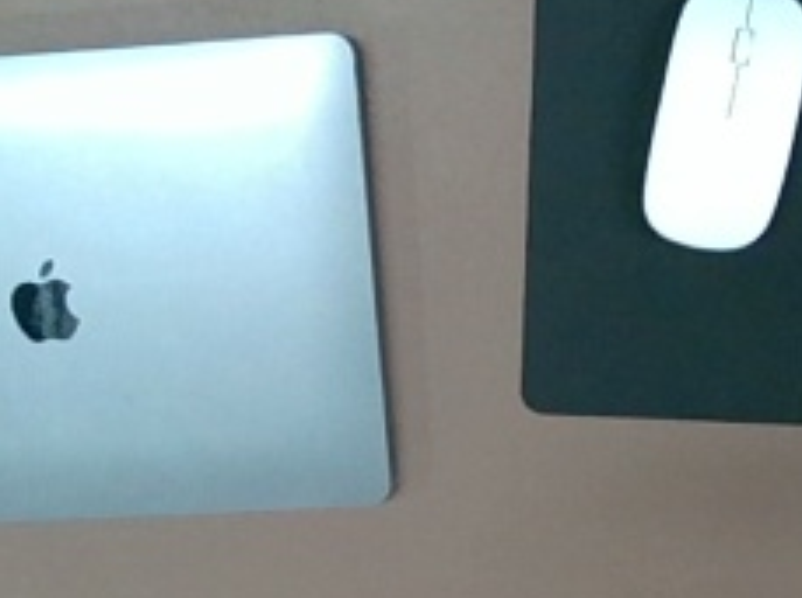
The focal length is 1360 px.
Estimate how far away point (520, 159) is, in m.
0.60
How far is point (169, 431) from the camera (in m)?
0.63
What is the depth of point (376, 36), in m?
0.59
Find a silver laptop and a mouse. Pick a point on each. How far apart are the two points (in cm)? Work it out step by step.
Silver laptop: pixel (33, 288), depth ≈ 61.4 cm
Mouse: pixel (726, 117), depth ≈ 56.6 cm
Offset in the image plane ≈ 31.3 cm
Depth offset = 61.4 − 56.6 = 4.8 cm
Distance = √(offset in the image plane² + depth offset²) = √(31.3² + 4.8²) = 31.7 cm
